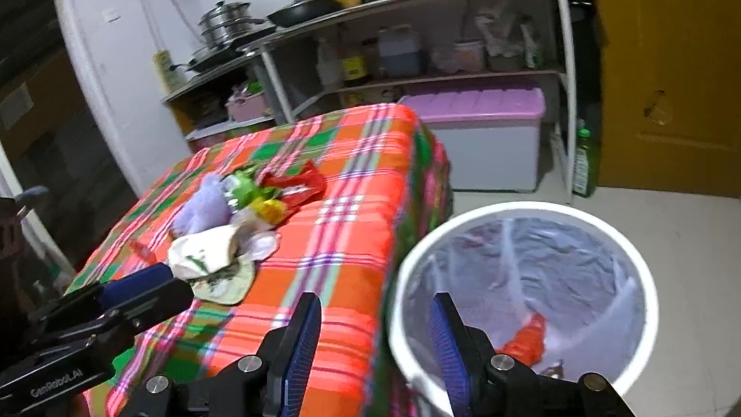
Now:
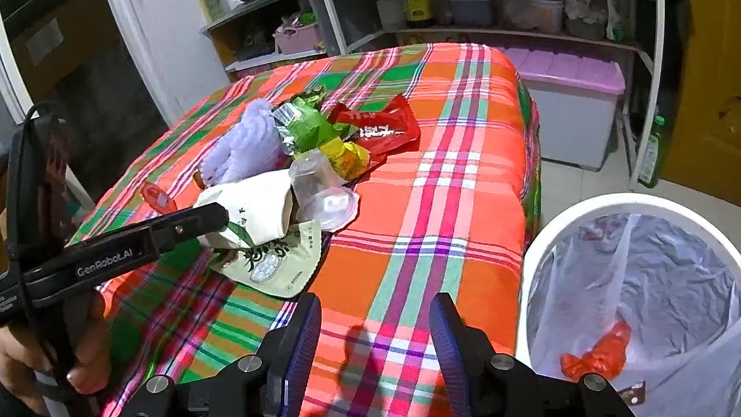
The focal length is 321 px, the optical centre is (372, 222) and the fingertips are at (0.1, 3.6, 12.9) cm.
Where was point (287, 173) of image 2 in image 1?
[231, 226]
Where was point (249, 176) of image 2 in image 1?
[206, 228]
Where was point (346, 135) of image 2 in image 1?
[273, 195]
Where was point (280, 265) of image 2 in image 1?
[229, 285]
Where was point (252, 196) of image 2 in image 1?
[208, 242]
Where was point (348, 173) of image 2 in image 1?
[271, 221]
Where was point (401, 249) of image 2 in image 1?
[303, 264]
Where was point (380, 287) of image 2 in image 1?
[288, 289]
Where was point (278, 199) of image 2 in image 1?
[225, 243]
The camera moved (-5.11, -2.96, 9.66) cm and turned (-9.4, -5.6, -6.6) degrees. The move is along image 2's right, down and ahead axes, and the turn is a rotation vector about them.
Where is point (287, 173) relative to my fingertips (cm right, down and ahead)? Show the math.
Match in image 1: (231, 226)
Lens distortion: too large to triangulate
Depth ≈ 21.2 cm
Right of the camera ≈ -5.8 cm
Down from the camera ≈ -3.4 cm
From the fingertips = (right, down, depth) - fingertips = (-5.8, -3.4, 21.2) - (0.1, 3.6, 12.9) = (-5.9, -7.0, 8.3) cm
Would closing now pinch that exact spot? no
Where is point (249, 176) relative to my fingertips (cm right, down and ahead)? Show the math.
Match in image 1: (206, 228)
Lens distortion: too large to triangulate
Depth ≈ 23.2 cm
Right of the camera ≈ -9.5 cm
Down from the camera ≈ -3.6 cm
From the fingertips = (right, down, depth) - fingertips = (-9.5, -3.6, 23.2) - (0.1, 3.6, 12.9) = (-9.6, -7.2, 10.3) cm
Would closing now pinch that exact spot? no
